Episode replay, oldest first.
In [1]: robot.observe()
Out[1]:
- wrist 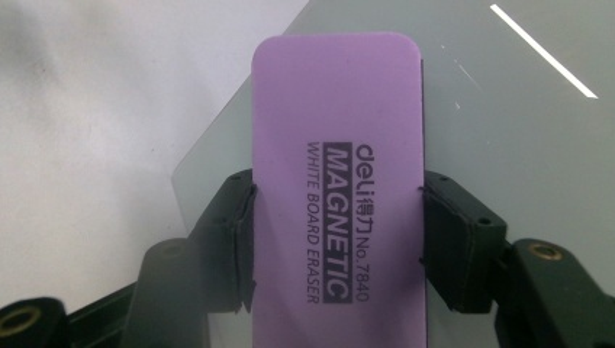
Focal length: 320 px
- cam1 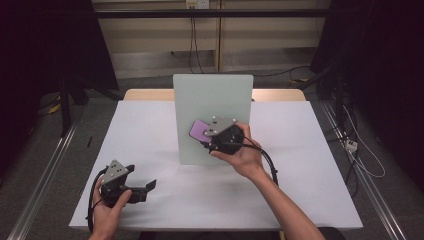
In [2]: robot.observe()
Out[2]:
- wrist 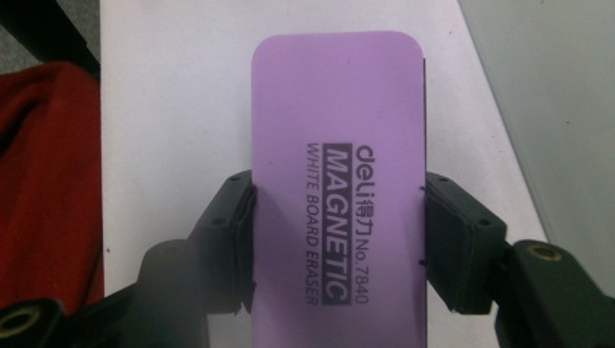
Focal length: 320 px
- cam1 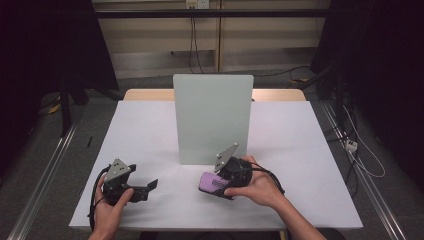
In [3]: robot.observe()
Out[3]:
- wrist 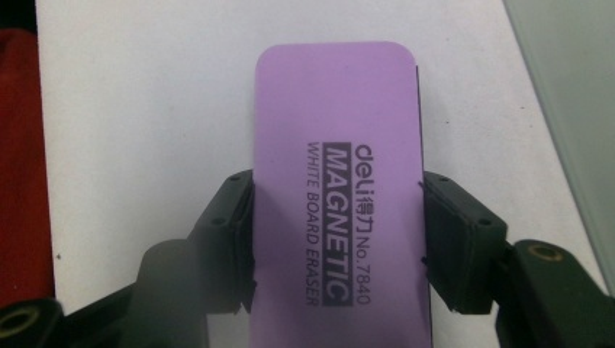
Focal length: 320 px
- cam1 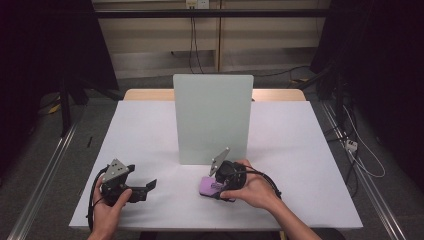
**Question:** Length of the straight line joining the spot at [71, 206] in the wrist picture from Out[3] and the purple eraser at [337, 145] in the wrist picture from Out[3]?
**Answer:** approx 111 mm

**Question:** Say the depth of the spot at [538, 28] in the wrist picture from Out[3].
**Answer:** Roughly 121 mm from the viewpoint.

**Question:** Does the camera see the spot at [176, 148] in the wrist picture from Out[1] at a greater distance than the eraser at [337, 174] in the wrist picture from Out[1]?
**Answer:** yep

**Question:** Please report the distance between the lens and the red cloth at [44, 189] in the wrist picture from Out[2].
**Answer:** About 220 mm.

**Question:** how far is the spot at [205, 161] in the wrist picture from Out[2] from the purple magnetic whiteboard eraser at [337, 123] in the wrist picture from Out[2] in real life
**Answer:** 94 mm or so.

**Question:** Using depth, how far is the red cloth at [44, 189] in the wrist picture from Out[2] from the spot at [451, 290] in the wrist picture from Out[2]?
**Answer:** About 264 mm.

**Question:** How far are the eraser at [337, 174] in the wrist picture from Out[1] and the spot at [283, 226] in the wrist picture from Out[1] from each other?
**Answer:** Roughly 19 mm in a straight line.

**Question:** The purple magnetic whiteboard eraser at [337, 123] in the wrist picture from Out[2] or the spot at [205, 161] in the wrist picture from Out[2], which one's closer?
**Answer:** The purple magnetic whiteboard eraser at [337, 123] in the wrist picture from Out[2] is in front.

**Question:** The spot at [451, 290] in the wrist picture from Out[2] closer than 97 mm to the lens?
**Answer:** yep

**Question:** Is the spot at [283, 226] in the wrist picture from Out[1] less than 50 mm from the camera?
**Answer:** nope

